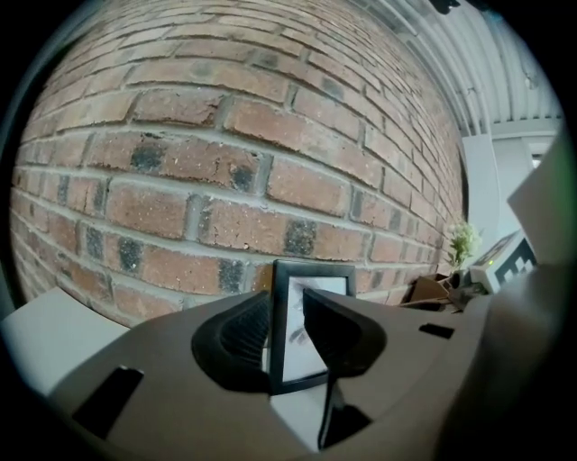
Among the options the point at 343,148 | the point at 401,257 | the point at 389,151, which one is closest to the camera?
the point at 343,148

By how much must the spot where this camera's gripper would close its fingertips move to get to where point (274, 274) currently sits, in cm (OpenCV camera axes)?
(-2.0, -0.6, 2.3)

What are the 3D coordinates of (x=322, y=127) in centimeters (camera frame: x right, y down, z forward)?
(4.5, -12.8, 14.7)

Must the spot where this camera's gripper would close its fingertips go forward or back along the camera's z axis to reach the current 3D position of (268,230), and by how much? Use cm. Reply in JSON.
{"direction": "forward", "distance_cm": 3.2}

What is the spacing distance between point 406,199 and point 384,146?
11.7cm

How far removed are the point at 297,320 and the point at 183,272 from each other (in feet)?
0.433

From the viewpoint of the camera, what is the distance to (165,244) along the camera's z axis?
0.360 feet

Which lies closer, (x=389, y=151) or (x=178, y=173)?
(x=178, y=173)

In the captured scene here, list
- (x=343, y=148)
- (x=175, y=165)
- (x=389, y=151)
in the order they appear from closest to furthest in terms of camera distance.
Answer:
(x=175, y=165) → (x=343, y=148) → (x=389, y=151)

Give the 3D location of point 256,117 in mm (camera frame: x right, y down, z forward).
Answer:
(-33, -120, 122)

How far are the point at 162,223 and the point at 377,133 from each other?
0.327m

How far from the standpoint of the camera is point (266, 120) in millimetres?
126

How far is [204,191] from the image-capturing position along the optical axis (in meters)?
0.118

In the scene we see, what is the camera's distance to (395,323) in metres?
0.042

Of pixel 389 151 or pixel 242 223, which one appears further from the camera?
pixel 389 151

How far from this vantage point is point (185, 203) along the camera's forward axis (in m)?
0.113

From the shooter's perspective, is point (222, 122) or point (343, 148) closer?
point (222, 122)

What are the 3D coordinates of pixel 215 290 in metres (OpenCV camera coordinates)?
(-0.078, 0.069, 0.130)

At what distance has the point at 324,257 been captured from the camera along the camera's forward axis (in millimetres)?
169

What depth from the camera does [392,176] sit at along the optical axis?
0.657 ft

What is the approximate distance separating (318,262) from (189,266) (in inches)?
5.81

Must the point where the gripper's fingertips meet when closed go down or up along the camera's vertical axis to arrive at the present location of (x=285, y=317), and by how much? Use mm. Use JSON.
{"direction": "down", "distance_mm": 40}

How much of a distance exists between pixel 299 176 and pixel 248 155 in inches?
2.34

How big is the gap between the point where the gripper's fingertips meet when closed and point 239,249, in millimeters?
69

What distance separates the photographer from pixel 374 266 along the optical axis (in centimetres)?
20.6

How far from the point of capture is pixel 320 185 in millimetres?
155

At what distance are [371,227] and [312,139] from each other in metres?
0.155
